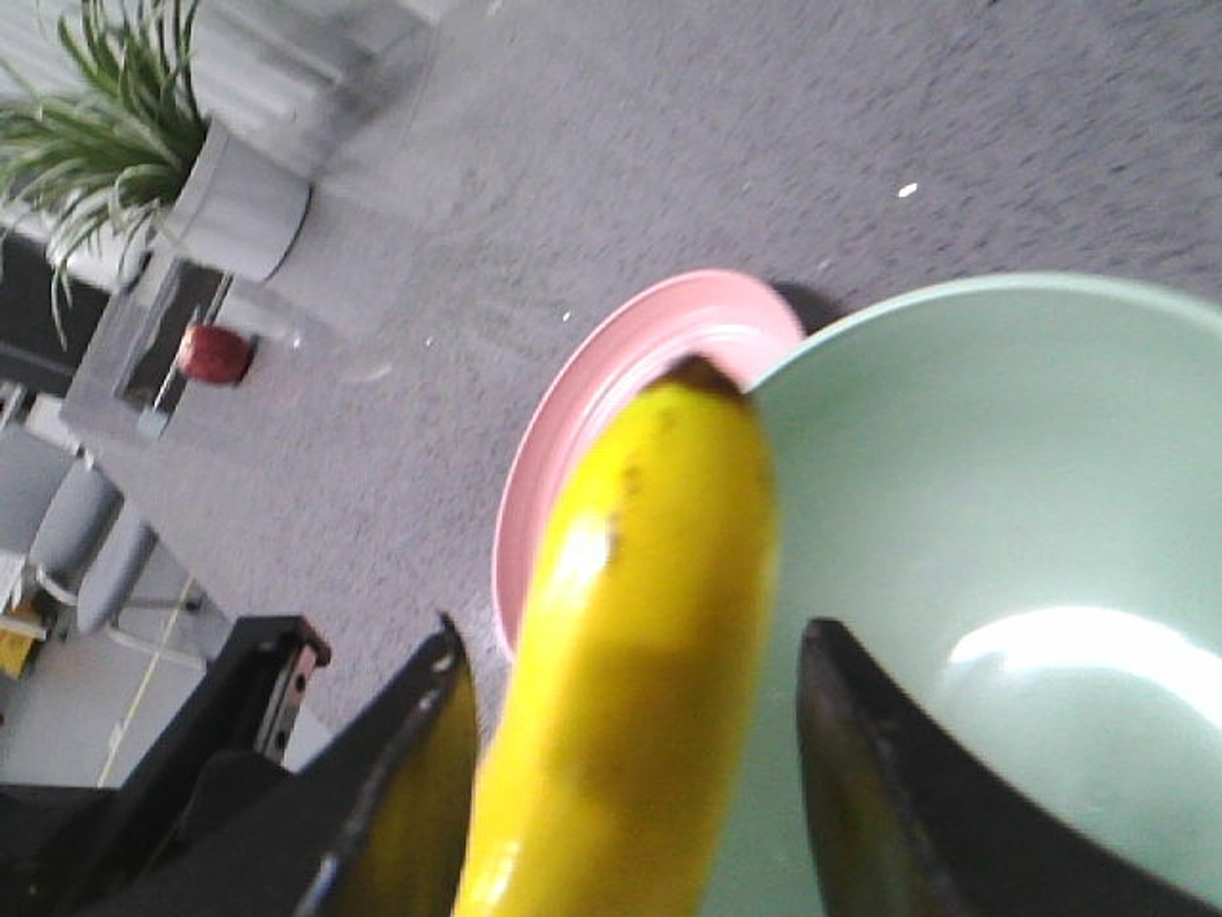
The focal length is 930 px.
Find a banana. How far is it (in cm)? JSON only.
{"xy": [608, 768], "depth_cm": 10.7}
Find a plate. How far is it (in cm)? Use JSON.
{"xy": [728, 316], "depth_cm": 40.0}
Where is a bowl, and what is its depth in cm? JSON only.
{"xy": [999, 444], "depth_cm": 22.9}
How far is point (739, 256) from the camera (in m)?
0.437
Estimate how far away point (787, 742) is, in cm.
26.5
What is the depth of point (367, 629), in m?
0.583
